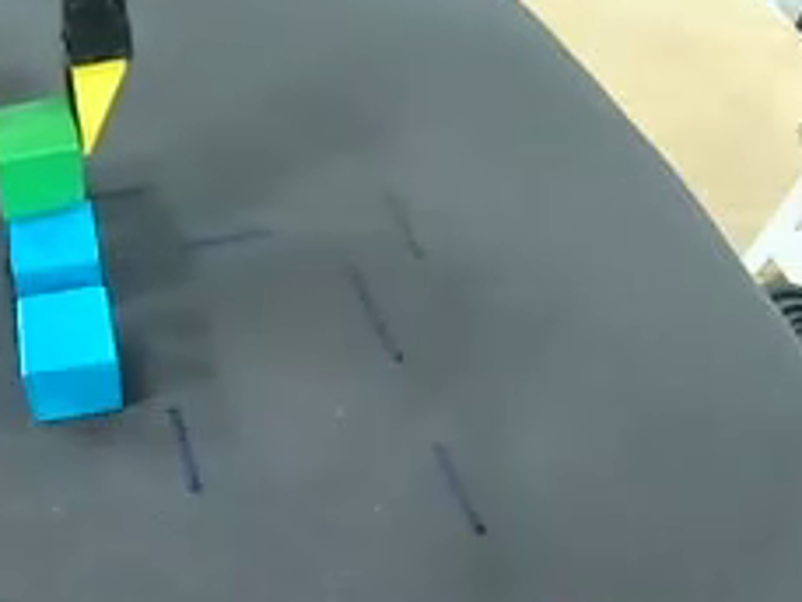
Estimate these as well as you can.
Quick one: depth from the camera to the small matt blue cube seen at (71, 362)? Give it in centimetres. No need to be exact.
22
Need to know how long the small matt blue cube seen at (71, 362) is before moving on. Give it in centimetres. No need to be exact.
4
